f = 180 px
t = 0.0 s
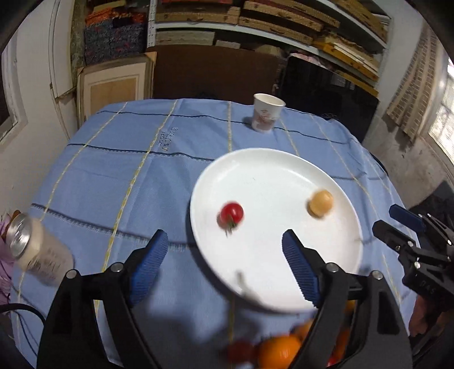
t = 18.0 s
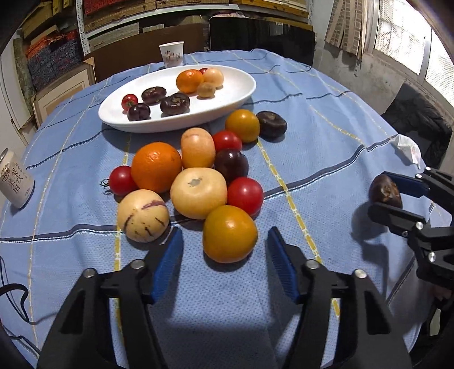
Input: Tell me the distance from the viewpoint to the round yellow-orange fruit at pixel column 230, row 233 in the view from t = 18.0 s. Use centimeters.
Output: ~9.9 centimetres
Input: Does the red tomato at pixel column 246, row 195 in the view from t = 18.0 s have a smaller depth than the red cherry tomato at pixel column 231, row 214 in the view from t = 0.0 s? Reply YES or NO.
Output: YES
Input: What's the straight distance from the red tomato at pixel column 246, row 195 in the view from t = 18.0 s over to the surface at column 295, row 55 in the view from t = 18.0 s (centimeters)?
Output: ~166.0 centimetres
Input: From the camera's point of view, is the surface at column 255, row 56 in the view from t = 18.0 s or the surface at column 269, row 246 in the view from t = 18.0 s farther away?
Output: the surface at column 255, row 56 in the view from t = 18.0 s
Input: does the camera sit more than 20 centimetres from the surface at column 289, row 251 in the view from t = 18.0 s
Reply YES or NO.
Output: NO
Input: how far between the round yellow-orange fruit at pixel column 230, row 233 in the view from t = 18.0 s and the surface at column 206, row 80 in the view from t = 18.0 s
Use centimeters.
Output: ~26.7 centimetres
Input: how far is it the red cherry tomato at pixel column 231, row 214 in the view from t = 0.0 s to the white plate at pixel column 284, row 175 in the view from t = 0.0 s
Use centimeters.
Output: ~14.1 centimetres
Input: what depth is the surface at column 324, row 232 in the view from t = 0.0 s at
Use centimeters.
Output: ~23.0 centimetres
